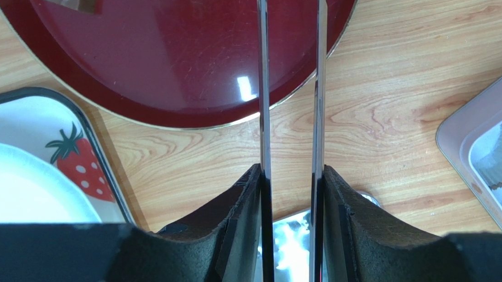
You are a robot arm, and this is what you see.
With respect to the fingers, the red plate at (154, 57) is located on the left.
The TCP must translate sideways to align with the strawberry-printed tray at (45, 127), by 243 mm left.
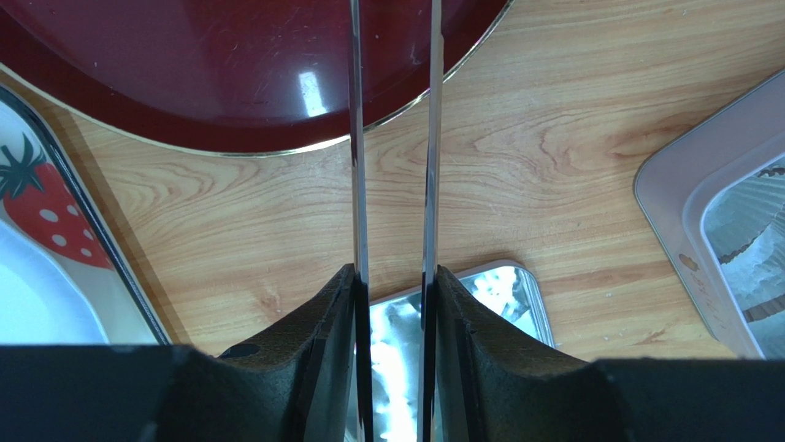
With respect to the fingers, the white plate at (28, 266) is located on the left.
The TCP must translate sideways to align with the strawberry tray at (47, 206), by 208 mm left.
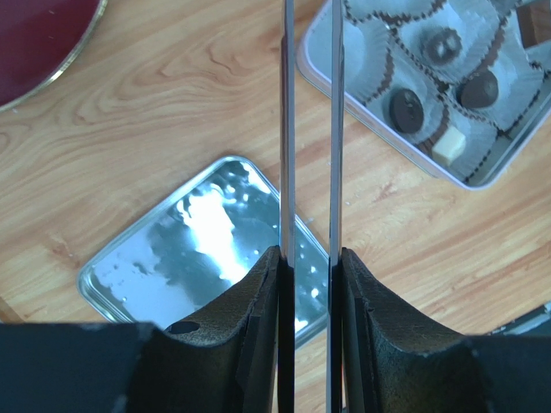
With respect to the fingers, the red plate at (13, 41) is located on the left.
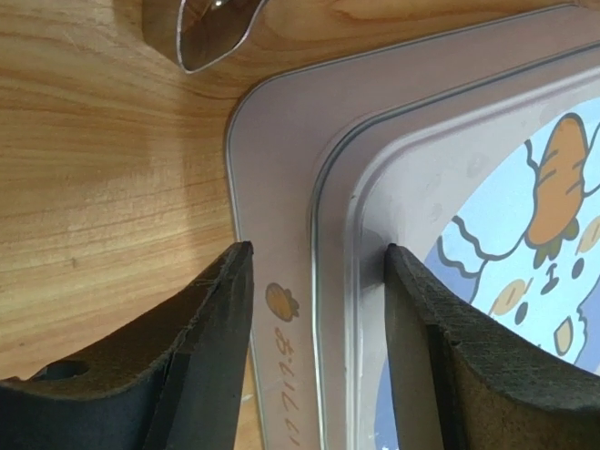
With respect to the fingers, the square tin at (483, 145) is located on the right.
